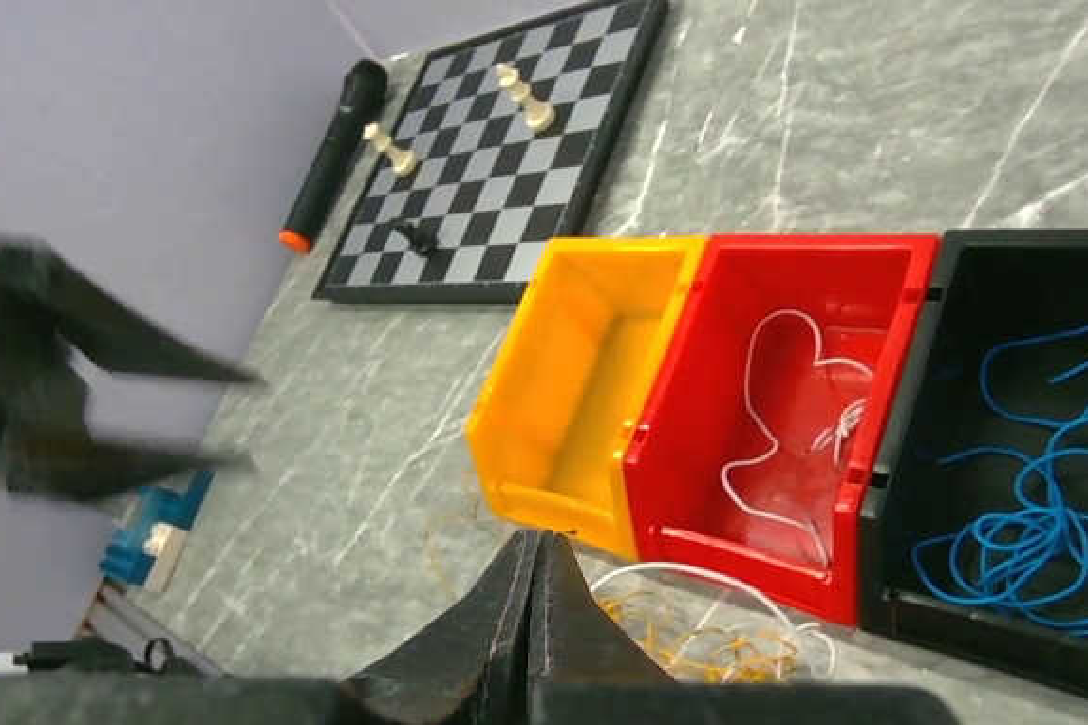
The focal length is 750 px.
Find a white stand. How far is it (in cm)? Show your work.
Location: (542, 112)
Opposite edges: (496, 70), (549, 126)
Span in pixels = sqrt((549 - 496)^2 + (126 - 70)^2) = 77 px
Physical span: about 6.2 cm
Distance from the camera = focal length * physical span / span in pixels = 750 * 6.2 / 77 = 60.4 cm
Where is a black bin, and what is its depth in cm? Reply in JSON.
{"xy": [1001, 285], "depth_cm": 33.8}
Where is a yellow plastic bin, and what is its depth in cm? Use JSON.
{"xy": [555, 418], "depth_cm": 50.8}
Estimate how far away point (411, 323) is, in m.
0.677
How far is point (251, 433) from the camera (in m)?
0.759
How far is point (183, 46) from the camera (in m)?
0.780
